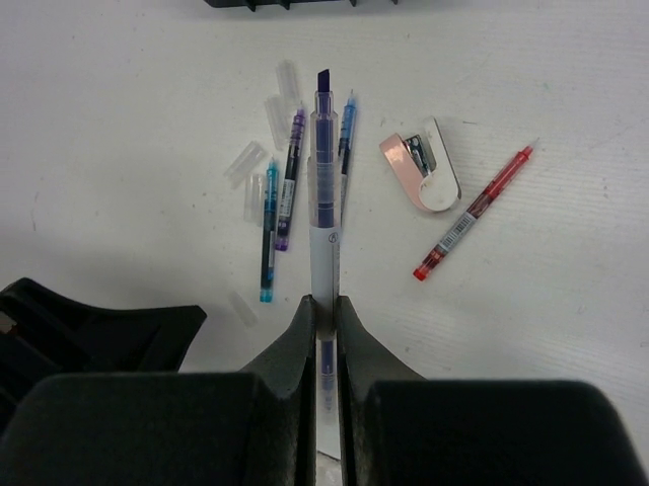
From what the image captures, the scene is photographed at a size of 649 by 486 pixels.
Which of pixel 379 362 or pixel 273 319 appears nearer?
pixel 379 362

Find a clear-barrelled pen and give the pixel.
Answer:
[322, 192]

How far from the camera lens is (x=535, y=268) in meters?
0.265

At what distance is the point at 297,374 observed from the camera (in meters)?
0.077

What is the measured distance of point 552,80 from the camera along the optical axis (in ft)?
0.857

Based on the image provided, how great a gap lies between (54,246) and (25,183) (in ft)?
0.275

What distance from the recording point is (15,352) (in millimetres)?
188

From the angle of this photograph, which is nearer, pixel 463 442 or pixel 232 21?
pixel 463 442

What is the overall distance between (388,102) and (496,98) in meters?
0.075

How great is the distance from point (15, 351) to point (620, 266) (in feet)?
1.116

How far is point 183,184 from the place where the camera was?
366 mm

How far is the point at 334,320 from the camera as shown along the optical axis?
5.37 inches

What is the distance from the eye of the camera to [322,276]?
131 millimetres

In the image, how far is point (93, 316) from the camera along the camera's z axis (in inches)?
8.48

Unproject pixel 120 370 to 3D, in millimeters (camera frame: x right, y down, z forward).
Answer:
(-122, 69, 226)

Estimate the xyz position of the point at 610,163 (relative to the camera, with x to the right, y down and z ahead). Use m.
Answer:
(0.177, -0.054, 0.250)

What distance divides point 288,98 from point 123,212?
202 millimetres

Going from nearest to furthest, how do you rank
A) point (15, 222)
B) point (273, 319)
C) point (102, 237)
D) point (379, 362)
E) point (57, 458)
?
1. point (57, 458)
2. point (379, 362)
3. point (273, 319)
4. point (102, 237)
5. point (15, 222)
